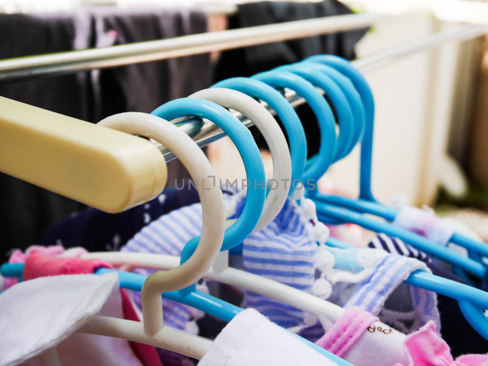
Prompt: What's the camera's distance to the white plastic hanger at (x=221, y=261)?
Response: 35.9 centimeters, roughly.

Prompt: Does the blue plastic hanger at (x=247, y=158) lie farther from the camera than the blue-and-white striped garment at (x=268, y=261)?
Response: no

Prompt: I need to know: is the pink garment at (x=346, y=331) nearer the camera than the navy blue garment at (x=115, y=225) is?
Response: yes

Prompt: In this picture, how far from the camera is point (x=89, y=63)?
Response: Around 37.4 centimeters.

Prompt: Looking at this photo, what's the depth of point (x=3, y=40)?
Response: That's 41.7 centimeters.

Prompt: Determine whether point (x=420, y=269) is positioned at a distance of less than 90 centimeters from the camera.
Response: yes

